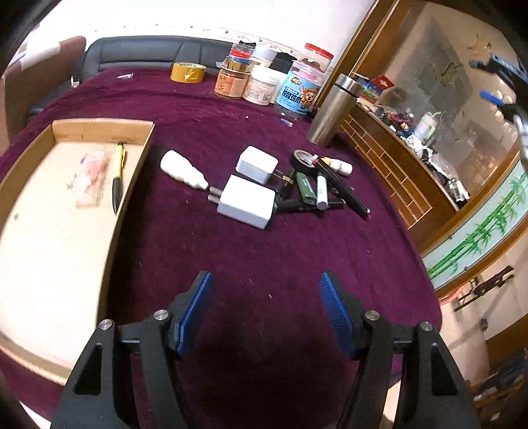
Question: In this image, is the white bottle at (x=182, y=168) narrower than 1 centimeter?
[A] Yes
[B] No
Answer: [B] No

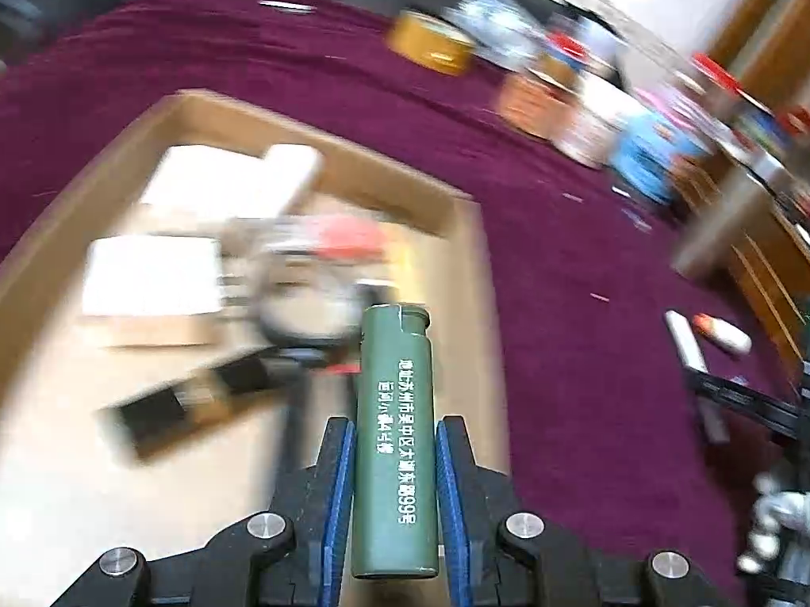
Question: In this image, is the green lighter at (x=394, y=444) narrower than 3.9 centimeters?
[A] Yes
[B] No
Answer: [A] Yes

